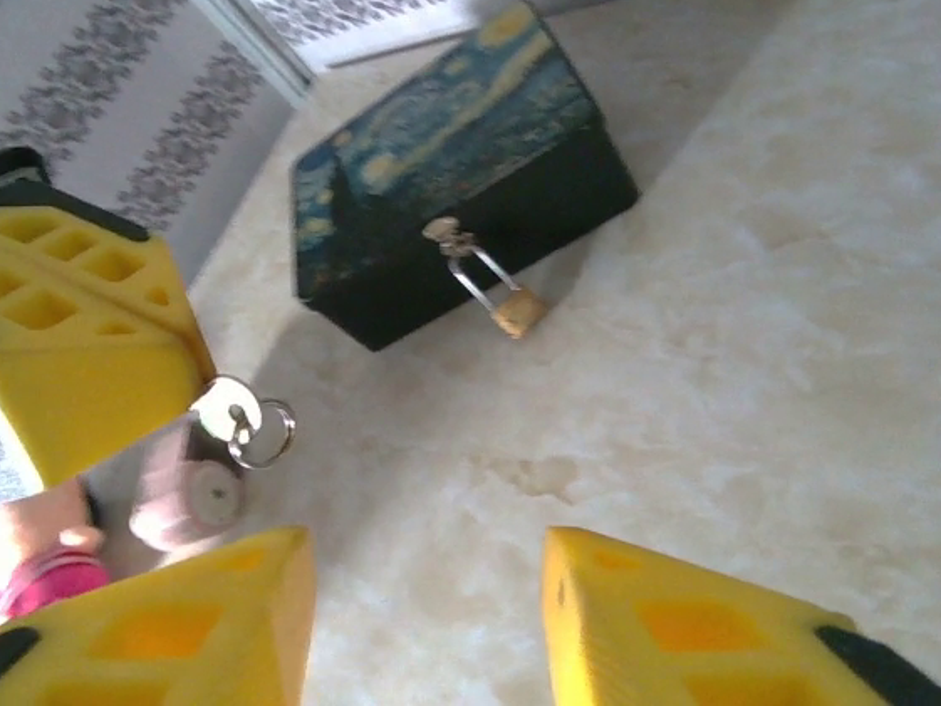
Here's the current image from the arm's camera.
<question>If this photo were mirrored left-to-right, would the latch appear on the right or left of the key at <228, 404>?</question>
<answer>left</answer>
<question>To bring the camera into contact with one of the key at <228, 404> or the latch, which needs less travel?</question>
<answer>the key</answer>
<question>Viewing this photo upside down, on which side of the padlock does the key at <228, 404> appear: right or left?</question>
<answer>right</answer>
<question>Advising a photographer using on-camera flash on two matching objects: which risks being overexposed, the latch or the key at <228, 404>?</question>
<answer>the key</answer>
<question>If y increases upward from the bottom of the image, is the y of the key at <228, 404> minus the y of the latch positive or negative?</question>
<answer>negative</answer>
